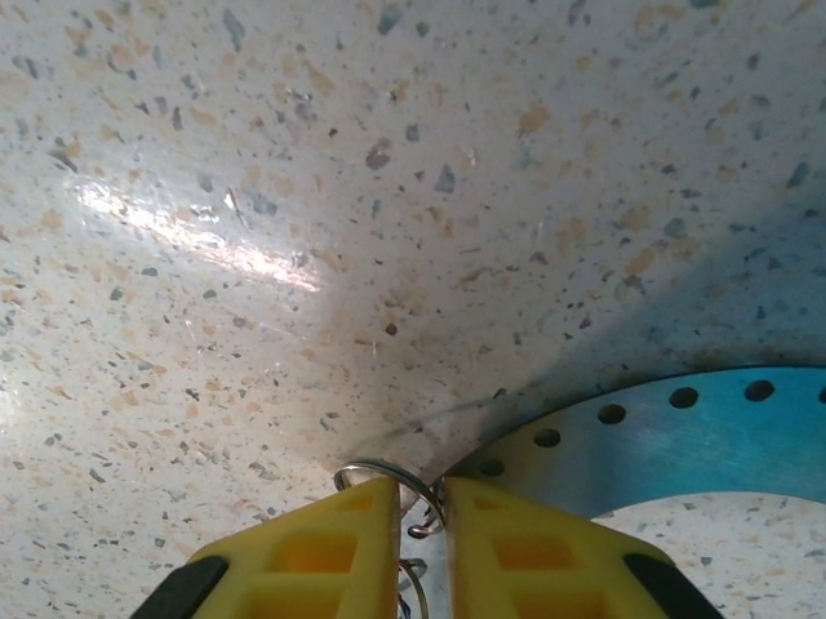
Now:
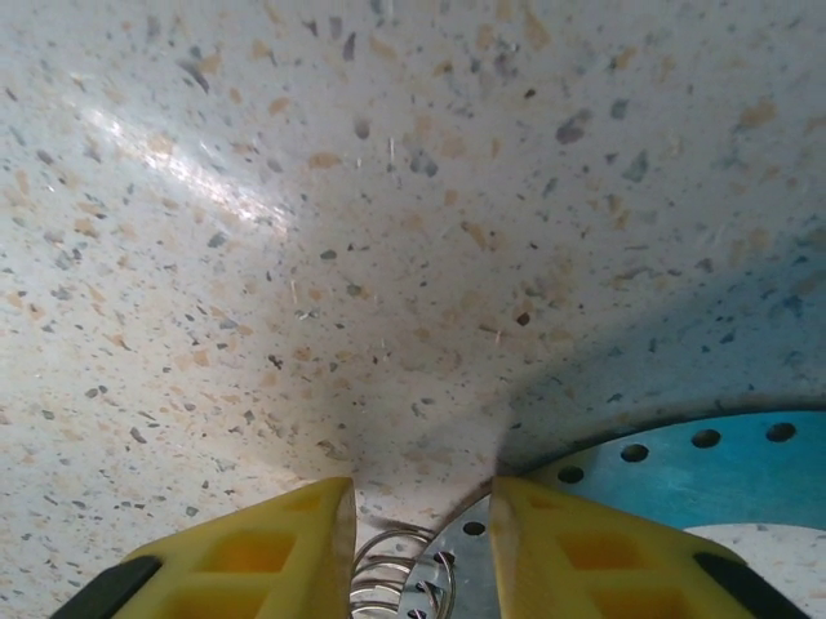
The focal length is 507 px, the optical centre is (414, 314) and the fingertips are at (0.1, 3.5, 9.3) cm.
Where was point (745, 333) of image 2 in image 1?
[600, 316]
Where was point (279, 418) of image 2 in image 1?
[209, 446]
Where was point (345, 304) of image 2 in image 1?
[235, 336]
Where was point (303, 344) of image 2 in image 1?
[212, 376]
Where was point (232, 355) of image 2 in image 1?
[155, 392]
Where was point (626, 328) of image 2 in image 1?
[487, 325]
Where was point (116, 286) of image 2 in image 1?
[47, 345]
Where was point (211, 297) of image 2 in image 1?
[125, 343]
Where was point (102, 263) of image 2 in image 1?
[31, 326]
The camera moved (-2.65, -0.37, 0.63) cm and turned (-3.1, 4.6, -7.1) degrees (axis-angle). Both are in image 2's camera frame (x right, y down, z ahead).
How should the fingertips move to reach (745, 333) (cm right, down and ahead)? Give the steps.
In image 1: (600, 316)
Lens distortion: small
Corrected for the turn = (600, 316) rotated by (3.1, -4.6, 7.1) degrees = (555, 309)
Shift in x = 555 - 745 = -190 px
Pixels from centre = 555 - 414 = 141 px
Depth = (focal length * move right - pixels from centre * move ahead) / shift = (507 * (-2.65) - 141 * 0.63) / (-190) = (-1343.55 - 88.83) / (-190) = -1432.38 / (-190) = 7.5 cm
Right of the camera = (x - centre x) * depth / focal length = (745 - 414) * 7.5 / 507 = 4.9 cm
Down from the camera = (y - centre y) * depth / focal length = (333 - 314) * 7.5 / 507 = 0.3 cm
Offset = (right, down, depth) - fingertips = (4.9, 0.3, 7.5) - (0.1, 3.5, 9.3) = (4.8, -3.2, -1.8) cm
Is that point where the fingertips would close? no
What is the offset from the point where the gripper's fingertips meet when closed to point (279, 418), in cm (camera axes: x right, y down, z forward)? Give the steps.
In image 1: (209, 446)
Lens distortion: small
Corrected for the turn = (209, 446) rotated by (3.1, -4.6, 7.1) degrees = (149, 392)
Shift in x = 149 - 279 = -130 px
Pixels from centre = 149 - 414 = -265 px
Depth = (focal length * move right - pixels from centre * move ahead) / shift = (507 * (-2.65) - (-265) * 0.63) / (-130) = (-1343.55 - (-166.95)) / (-130) = -1176.6 / (-130) = 9.1 cm
Right of the camera = (x - centre x) * depth / focal length = (279 - 414) * 9.1 / 507 = -2.4 cm
Down from the camera = (y - centre y) * depth / focal length = (418 - 314) * 9.1 / 507 = 1.9 cm
Offset = (right, down, depth) - fingertips = (-2.4, 1.9, 9.1) - (0.1, 3.5, 9.3) = (-2.5, -1.6, -0.2) cm
Is that point where the fingertips would close? maybe
